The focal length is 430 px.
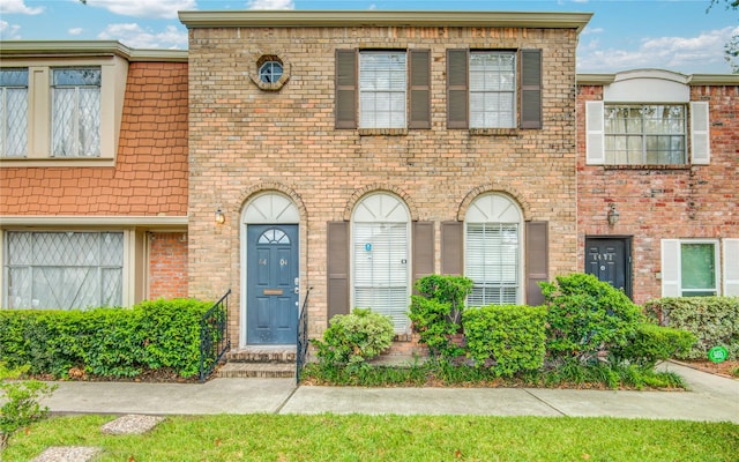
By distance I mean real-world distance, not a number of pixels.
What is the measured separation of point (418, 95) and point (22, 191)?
7.24m

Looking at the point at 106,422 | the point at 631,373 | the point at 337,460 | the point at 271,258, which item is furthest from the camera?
the point at 271,258

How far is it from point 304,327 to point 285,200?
222 centimetres

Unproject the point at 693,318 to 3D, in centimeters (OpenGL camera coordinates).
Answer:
(580, -156, -771)

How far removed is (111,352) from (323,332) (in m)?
3.17

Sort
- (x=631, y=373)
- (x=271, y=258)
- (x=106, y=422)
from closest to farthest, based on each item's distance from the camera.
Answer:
(x=106, y=422) → (x=631, y=373) → (x=271, y=258)

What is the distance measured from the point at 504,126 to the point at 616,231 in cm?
312

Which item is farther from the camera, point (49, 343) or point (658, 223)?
point (658, 223)

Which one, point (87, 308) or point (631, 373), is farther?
point (87, 308)

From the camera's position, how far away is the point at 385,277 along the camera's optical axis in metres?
7.41

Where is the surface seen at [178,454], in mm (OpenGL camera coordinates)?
(-1792, -2095, -4039)

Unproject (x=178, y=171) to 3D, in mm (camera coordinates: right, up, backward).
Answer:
(-3398, 1057, -7660)

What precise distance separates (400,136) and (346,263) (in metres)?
2.36

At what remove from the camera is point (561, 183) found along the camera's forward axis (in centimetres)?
740

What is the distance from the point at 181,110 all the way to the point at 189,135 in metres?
0.78

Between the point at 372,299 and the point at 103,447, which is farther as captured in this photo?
the point at 372,299

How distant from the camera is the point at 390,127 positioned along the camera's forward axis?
7512 millimetres

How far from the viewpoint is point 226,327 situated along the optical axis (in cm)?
717

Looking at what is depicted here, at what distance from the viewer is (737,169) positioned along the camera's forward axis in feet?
27.8

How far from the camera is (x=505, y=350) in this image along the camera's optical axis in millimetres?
6191

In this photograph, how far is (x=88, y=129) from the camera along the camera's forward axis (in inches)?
310

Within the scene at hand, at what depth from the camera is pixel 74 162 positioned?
7758mm

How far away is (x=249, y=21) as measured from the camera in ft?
24.1
